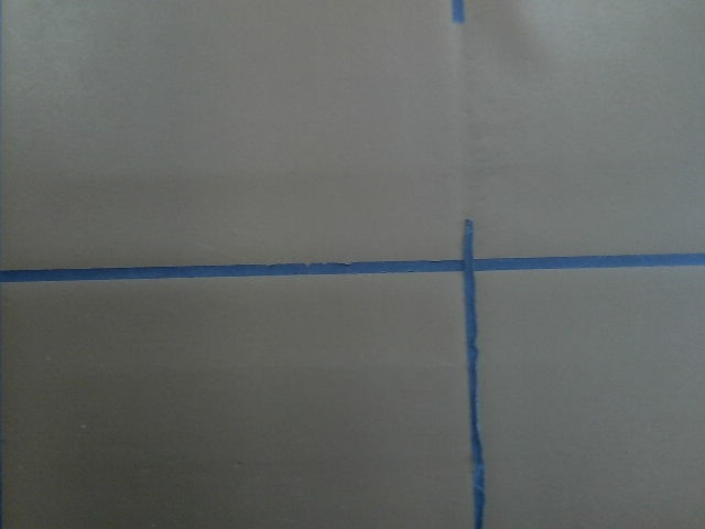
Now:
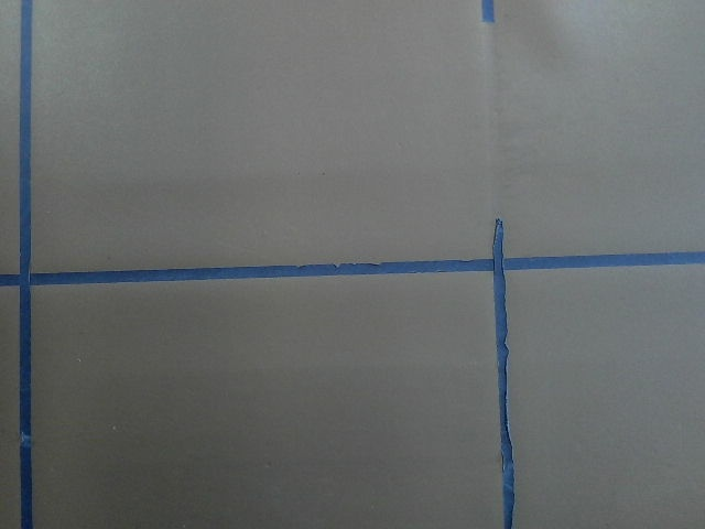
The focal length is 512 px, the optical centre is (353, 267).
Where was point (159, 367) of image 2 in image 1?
[127, 366]
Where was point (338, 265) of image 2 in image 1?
[308, 264]
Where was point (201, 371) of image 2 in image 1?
[169, 371]
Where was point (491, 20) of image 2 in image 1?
[461, 21]
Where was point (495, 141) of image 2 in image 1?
[465, 142]
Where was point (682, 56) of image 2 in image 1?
[651, 59]
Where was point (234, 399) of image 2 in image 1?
[202, 399]
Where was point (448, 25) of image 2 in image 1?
[420, 26]
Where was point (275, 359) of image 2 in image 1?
[245, 359]
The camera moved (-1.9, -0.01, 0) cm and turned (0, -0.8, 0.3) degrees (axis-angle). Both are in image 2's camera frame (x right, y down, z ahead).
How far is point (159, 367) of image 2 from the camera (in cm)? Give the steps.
Match in image 1: (127, 366)
Lens distortion: small
Without the rotation = (127, 366) rotated by (0, 0.8, -0.3) degrees = (136, 367)
Parallax in x = 136 - 159 = -23 px
Pixels from centre = 136 - 353 = -217 px
Depth = (focal length × move right - pixels from centre × move ahead) / parallax = (512 × (-1.9) - (-217) × 0) / (-23) = (-972.8 - 0) / (-23) = -972.8 / (-23) = 42.3 cm
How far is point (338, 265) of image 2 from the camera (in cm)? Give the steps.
Match in image 1: (308, 264)
Lens distortion: small
Without the rotation = (308, 264) rotated by (0, 0.8, -0.3) degrees = (315, 264)
Parallax in x = 315 - 338 = -23 px
Pixels from centre = 315 - 353 = -38 px
Depth = (focal length × move right - pixels from centre × move ahead) / parallax = (512 × (-1.9) - (-38) × 0) / (-23) = (-972.8 - 0) / (-23) = -972.8 / (-23) = 42.3 cm
